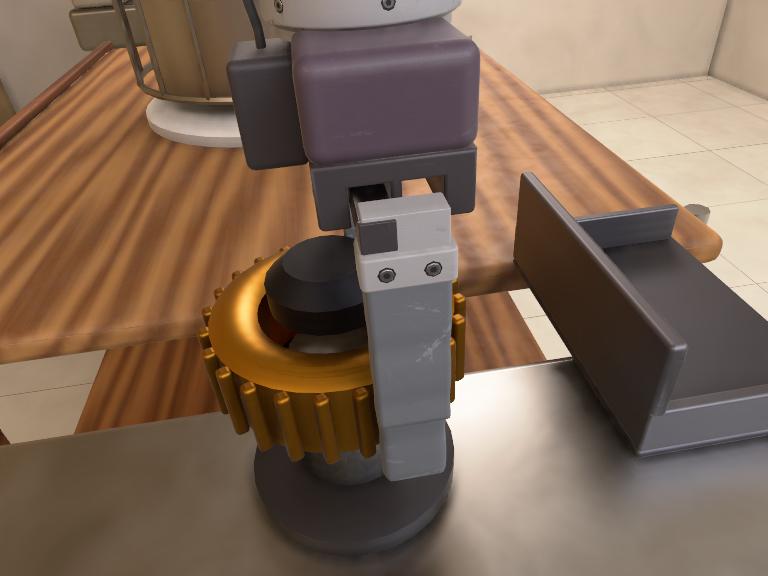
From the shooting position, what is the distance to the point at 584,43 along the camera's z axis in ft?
10.88

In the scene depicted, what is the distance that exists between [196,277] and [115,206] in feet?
0.66

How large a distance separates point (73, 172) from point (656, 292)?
2.223ft

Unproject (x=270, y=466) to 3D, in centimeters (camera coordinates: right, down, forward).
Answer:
(-6.1, 9.5, 29.4)

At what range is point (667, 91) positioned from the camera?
11.011 ft

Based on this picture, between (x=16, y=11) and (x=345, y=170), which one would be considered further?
(x=16, y=11)

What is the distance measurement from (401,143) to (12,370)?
1.93 m

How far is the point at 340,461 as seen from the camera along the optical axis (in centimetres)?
26.7

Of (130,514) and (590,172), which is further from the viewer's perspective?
(590,172)

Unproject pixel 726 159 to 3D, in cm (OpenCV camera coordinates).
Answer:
(158.3, -59.4, 254.3)

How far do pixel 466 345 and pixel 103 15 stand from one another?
123.8 cm

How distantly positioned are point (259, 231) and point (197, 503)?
0.991 ft

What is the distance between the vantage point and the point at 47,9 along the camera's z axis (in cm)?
281.1

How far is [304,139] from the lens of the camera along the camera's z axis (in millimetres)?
144

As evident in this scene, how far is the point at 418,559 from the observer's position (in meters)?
0.26

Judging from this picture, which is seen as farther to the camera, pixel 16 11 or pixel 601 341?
pixel 16 11

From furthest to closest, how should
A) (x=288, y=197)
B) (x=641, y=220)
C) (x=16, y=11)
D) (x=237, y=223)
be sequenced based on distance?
1. (x=16, y=11)
2. (x=288, y=197)
3. (x=237, y=223)
4. (x=641, y=220)

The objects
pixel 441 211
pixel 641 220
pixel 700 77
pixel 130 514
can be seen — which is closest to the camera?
pixel 441 211

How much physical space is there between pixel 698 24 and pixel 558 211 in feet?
12.56

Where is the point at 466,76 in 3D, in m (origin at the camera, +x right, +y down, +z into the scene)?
(0.021, -0.053, 0.139)

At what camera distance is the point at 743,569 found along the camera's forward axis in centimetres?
25.0

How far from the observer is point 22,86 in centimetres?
299.7

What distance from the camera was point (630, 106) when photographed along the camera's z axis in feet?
10.46
